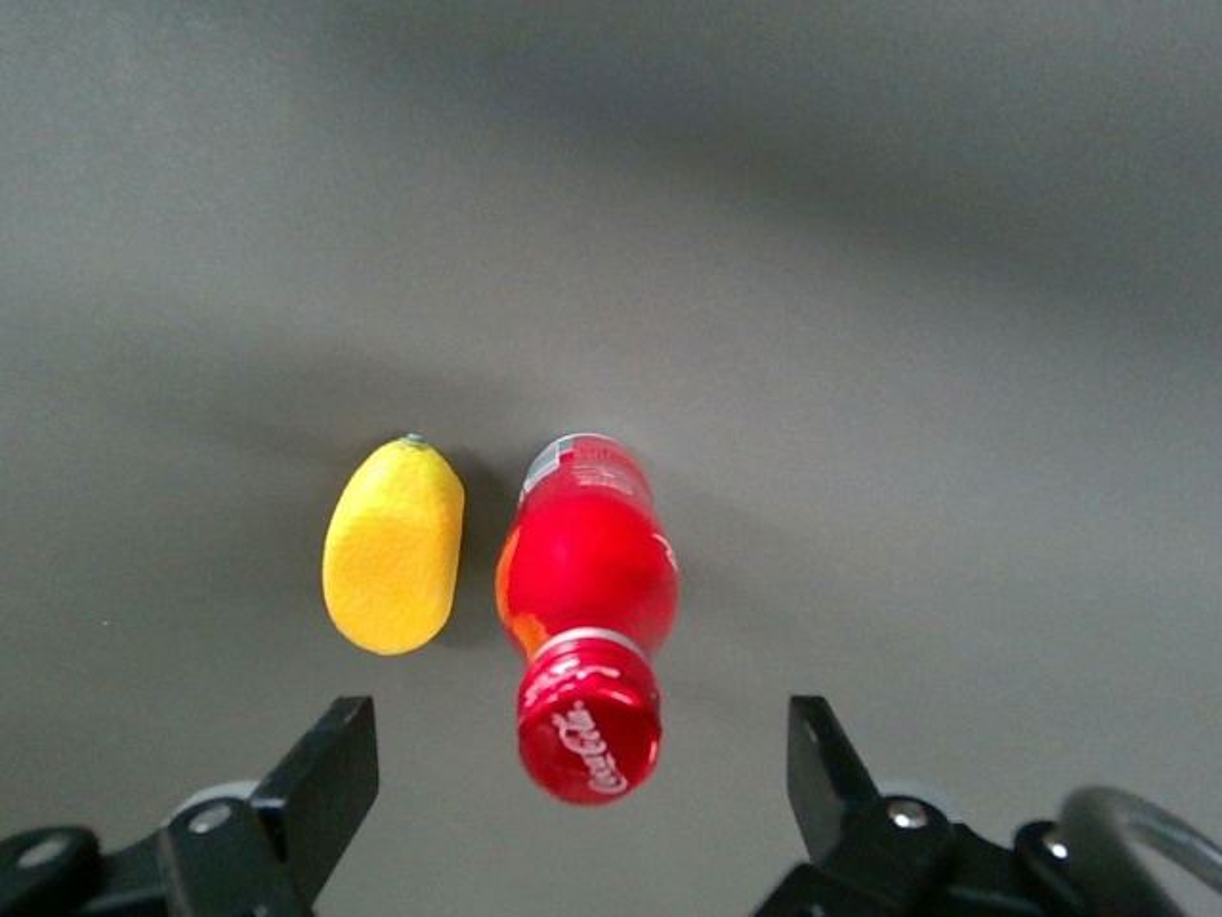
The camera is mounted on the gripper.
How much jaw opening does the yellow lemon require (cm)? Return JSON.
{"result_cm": 4.6}
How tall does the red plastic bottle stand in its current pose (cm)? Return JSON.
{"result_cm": 16.6}
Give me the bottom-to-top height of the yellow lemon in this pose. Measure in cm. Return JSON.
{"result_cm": 4.3}
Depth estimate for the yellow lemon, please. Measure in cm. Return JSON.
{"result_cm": 25.7}
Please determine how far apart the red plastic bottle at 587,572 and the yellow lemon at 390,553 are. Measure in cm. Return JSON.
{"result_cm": 10.6}
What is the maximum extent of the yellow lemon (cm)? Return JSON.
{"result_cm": 7.9}
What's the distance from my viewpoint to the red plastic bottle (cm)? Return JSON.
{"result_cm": 18.0}
